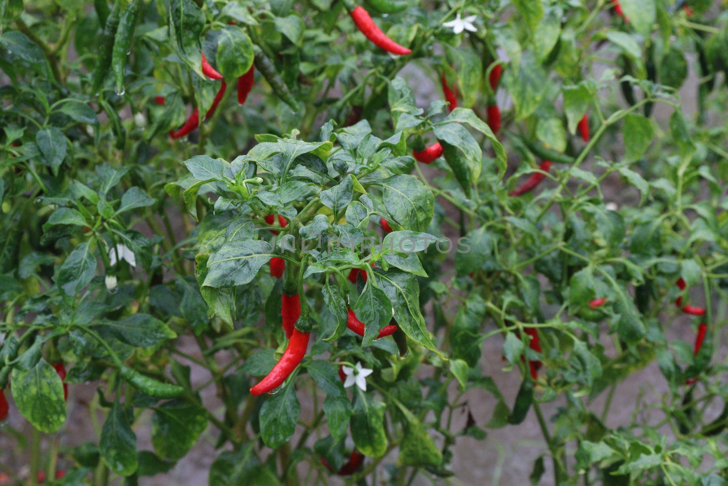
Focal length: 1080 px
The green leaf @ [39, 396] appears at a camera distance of 37.3 inches.
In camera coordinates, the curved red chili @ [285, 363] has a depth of 33.5 inches.
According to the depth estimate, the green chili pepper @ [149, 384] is 38.3 inches from the camera.
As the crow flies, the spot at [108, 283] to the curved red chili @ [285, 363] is 9.6 inches.
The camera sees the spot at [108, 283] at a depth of 39.7 inches.
